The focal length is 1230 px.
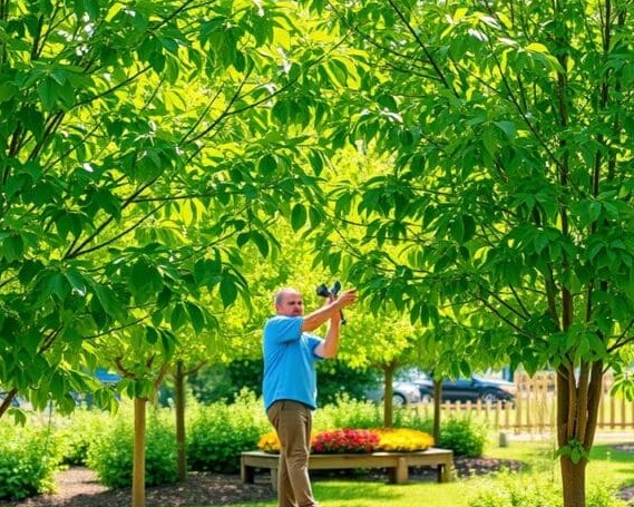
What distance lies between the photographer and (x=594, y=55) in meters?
5.87

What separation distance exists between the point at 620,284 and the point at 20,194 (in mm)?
2632

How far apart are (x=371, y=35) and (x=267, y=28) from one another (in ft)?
3.46

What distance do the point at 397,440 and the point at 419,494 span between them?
1.63m

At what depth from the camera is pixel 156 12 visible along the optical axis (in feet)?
17.7

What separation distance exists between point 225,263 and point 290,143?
0.87m

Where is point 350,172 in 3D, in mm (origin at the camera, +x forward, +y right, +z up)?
(12632, 344, 835)

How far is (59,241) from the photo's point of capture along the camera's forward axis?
5228 millimetres

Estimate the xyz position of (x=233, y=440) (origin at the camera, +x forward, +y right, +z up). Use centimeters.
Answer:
(1796, -123, -274)

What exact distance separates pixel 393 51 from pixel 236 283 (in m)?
1.81

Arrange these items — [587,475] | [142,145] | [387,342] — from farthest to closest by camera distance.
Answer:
[387,342] → [587,475] → [142,145]

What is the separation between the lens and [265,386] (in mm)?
10546

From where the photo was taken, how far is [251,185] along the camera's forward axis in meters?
5.54

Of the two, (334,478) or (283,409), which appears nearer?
(283,409)

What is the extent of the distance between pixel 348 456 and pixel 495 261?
36.7ft

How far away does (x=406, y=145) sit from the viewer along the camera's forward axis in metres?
5.83

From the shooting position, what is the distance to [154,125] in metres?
5.79

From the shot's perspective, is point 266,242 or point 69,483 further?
point 69,483

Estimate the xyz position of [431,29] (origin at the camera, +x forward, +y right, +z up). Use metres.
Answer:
(6.33, 0.59, 1.15)

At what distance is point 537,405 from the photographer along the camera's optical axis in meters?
25.2

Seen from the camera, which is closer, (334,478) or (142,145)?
(142,145)

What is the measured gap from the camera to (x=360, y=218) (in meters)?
6.68

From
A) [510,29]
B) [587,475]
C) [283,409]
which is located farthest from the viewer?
[587,475]
